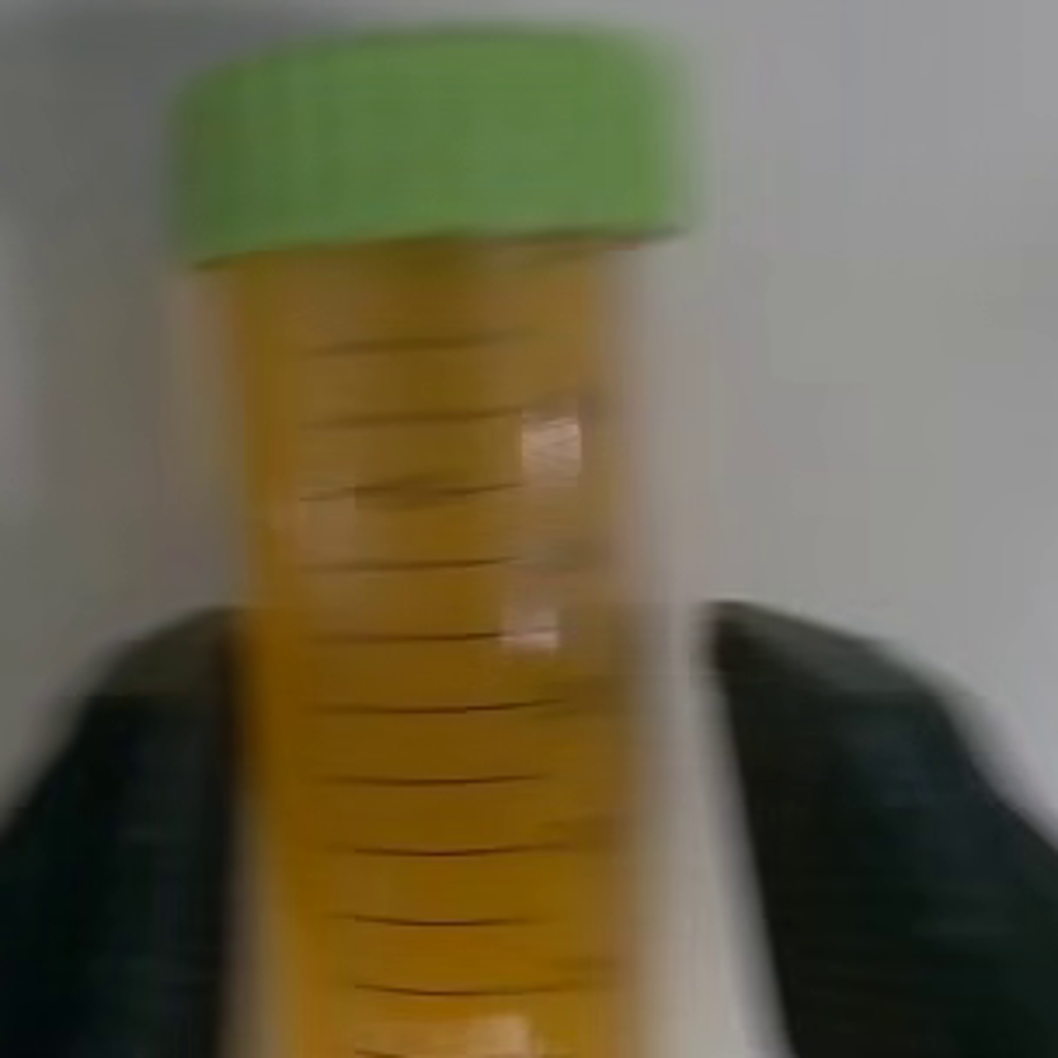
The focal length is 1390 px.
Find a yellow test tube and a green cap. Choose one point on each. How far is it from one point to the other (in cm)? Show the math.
Yellow test tube: pixel (443, 847), depth ≈ 9.4 cm
Green cap: pixel (429, 140), depth ≈ 8.4 cm
Offset in the image plane ≈ 4.5 cm
Depth offset = 9.4 - 8.4 = 1.0 cm
Total distance = sqrt(offset in the image plane^2 + depth offset^2) = sqrt(4.5^2 + 1.0^2) = 4.6 cm
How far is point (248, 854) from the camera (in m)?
0.10
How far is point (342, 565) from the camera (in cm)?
9.3
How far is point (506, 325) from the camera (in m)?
0.09
